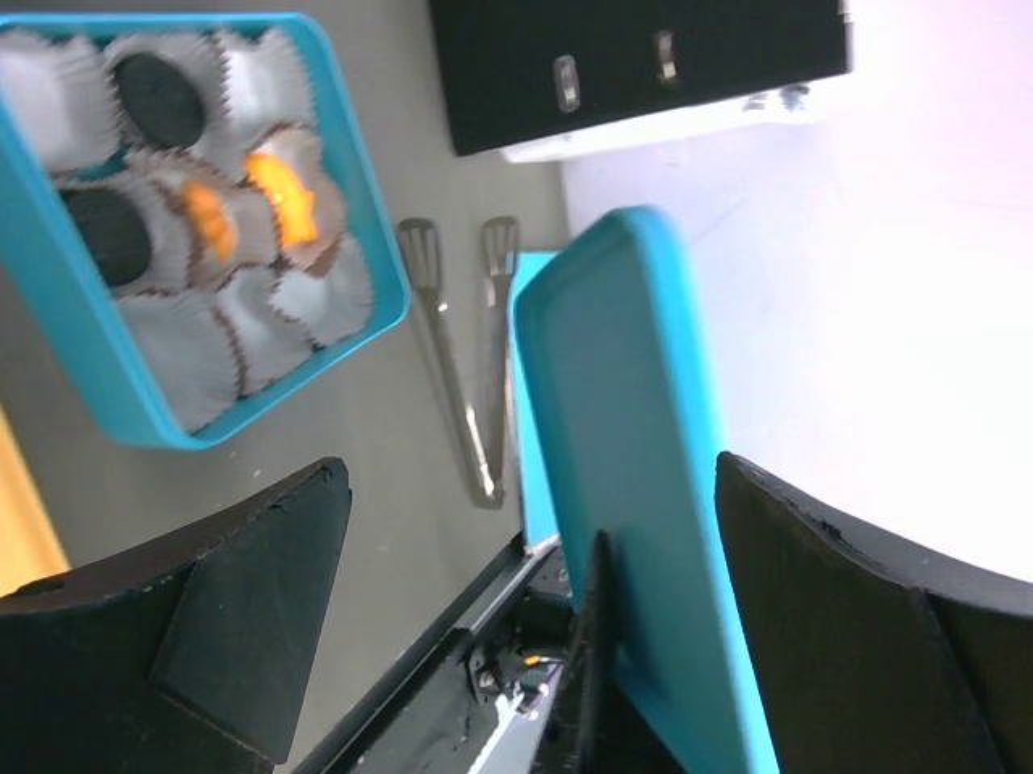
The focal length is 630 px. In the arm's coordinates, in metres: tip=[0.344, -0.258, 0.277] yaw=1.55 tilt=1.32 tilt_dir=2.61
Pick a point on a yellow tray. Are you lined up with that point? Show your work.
Yellow tray: at (29, 549)
Spot straight below the gripper: (28, 471)
Offset right in the image ≈ 0.007 m
Offset up in the image ≈ -0.034 m
Image right, in the arm's axes = (cos(yaw), sin(yaw)) = (cos(1.55), sin(1.55)) = (0.021, 1.000)
Image up, in the arm's axes = (-sin(yaw), cos(yaw)) = (-1.000, 0.021)
Move = offset right × image right + offset up × image up = 0.007 × (0.021, 1.000) + (-0.034) × (-1.000, 0.021) = (0.034, 0.006) m
Goal = tip + move = (0.344, -0.258) + (0.034, 0.006) = (0.378, -0.252) m
Length of the move = √(0.034² + 0.006²) = 0.035 m
Lined up (within 0.02 m)? 0.035 ≥ 0.02, so no
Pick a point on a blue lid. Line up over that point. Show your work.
Blue lid: at (607, 331)
Spot straight below the gripper: (28, 471)
Offset right in the image ≈ 0.068 m
Offset up in the image ≈ 0.047 m
Image right, in the arm's axes = (cos(yaw), sin(yaw)) = (cos(1.55), sin(1.55)) = (0.021, 1.000)
Image up, in the arm's axes = (-sin(yaw), cos(yaw)) = (-1.000, 0.021)
Move = offset right × image right + offset up × image up = 0.068 × (0.021, 1.000) + 0.047 × (-1.000, 0.021) = (-0.046, 0.069) m
Goal = tip + move = (0.344, -0.258) + (-0.046, 0.069) = (0.298, -0.189) m
Length of the move = √((-0.046)² + 0.069²) = 0.083 m
Lined up already (within 0.02 m)? 0.083 ≥ 0.02, so no
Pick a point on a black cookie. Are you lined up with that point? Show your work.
Black cookie: at (163, 104)
Spot straight below the gripper: (28, 471)
Offset right in the image ≈ 0.034 m
Offset up in the image ≈ 0.185 m
Image right, in the arm's axes = (cos(yaw), sin(yaw)) = (cos(1.55), sin(1.55)) = (0.021, 1.000)
Image up, in the arm's axes = (-sin(yaw), cos(yaw)) = (-1.000, 0.021)
Move = offset right × image right + offset up × image up = 0.034 × (0.021, 1.000) + 0.185 × (-1.000, 0.021) = (-0.184, 0.038) m
Goal = tip + move = (0.344, -0.258) + (-0.184, 0.038) = (0.160, -0.220) m
Length of the move = √((-0.184)² + 0.038²) = 0.188 m
Lined up (within 0.02 m)? 0.188 ≥ 0.02, so no
